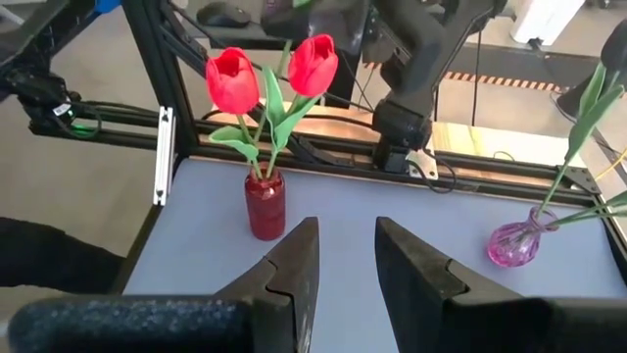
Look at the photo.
the red vase camera range - 39.3cm.
fingers to the leaf at (227, 136) forward along the approach axis - 20.8cm.
jaw tips to the flower at (231, 78) forward along the approach axis - 15.2cm.
the flower at (231, 78) offset above or below gripper aim (wrist camera) - Up 4.2cm.
